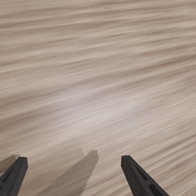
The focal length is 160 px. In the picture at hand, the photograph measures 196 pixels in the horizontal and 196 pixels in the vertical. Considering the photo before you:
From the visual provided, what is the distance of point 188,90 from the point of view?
0.681ft

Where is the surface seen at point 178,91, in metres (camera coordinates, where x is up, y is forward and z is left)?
(0.007, 0.201, -0.091)

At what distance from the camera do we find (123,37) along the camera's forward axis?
174 mm

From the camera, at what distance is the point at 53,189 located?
0.130m

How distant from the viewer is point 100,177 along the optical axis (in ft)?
0.489

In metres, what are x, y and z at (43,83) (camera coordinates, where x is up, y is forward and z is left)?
(0.013, 0.133, 0.048)

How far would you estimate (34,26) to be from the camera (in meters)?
0.133

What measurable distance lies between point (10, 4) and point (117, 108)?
13.5 cm

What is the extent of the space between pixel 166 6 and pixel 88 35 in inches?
4.41

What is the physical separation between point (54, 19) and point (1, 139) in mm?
114

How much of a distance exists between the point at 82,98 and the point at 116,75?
0.146 ft

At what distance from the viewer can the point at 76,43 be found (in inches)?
5.90

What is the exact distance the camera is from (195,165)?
0.661 ft

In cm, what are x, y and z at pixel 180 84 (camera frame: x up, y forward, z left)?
(1.6, 20.3, -9.3)

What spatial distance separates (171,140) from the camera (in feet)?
0.623

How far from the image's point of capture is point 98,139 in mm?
151
